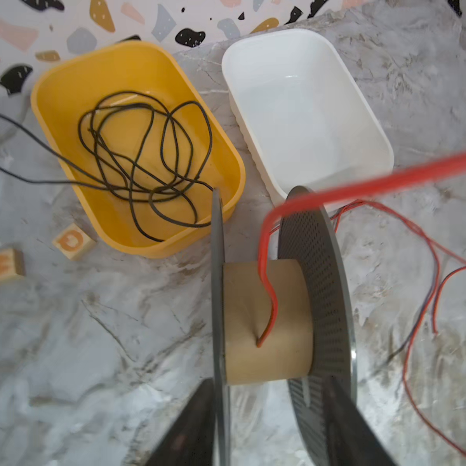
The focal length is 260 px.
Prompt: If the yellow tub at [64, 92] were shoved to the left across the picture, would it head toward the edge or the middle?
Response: the edge

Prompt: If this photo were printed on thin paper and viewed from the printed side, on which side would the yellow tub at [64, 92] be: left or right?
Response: left

